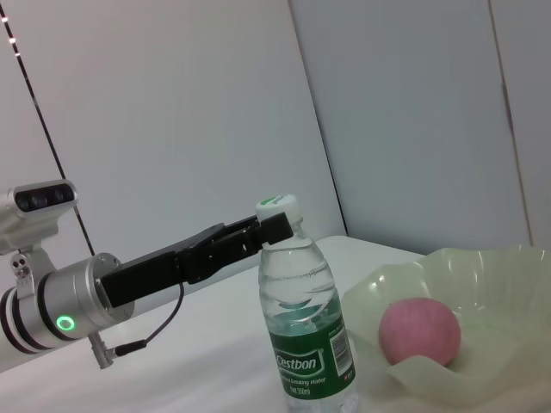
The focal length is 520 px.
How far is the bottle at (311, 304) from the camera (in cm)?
41.1
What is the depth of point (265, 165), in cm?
84.9
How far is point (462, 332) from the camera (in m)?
0.487
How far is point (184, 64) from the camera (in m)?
0.774
